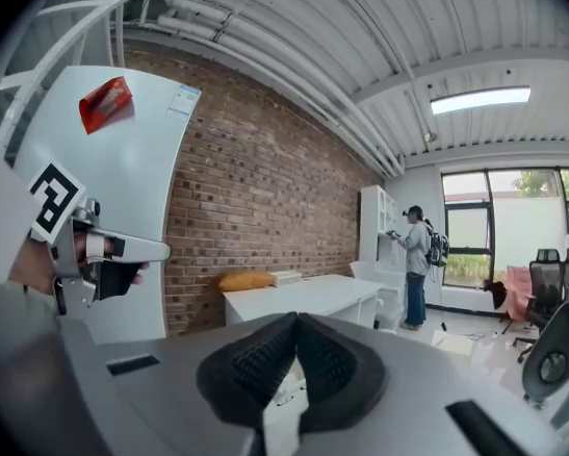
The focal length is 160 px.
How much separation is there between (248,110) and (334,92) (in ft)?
2.783

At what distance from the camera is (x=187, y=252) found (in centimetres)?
89.1

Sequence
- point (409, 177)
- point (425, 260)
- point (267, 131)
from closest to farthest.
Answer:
point (267, 131), point (425, 260), point (409, 177)

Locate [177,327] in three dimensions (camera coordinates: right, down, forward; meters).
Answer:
(-0.695, 0.616, 0.794)

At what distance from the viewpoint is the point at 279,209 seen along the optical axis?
130.8 cm

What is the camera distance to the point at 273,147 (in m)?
1.286

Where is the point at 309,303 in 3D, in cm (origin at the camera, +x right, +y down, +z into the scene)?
(13.6, 42.3, 81.4)

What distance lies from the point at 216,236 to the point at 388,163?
2.860 meters

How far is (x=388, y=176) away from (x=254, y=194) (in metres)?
2.943

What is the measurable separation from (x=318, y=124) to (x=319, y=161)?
1.710ft

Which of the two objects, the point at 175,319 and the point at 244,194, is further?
the point at 244,194

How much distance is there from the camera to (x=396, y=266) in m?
2.484

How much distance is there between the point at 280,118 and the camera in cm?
134.2

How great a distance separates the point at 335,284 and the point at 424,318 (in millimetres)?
1645

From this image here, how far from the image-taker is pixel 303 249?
146.3 centimetres

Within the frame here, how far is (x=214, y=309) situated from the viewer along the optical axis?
95.6cm

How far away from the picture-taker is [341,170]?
1.911 metres

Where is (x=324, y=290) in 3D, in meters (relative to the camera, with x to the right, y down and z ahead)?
(0.282, 0.455, 1.057)

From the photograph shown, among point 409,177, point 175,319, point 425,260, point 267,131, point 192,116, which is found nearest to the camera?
point 175,319

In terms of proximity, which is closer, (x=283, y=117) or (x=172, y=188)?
(x=172, y=188)

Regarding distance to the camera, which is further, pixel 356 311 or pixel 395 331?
pixel 395 331

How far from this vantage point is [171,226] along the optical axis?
33.14 inches

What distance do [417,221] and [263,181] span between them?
6.343ft
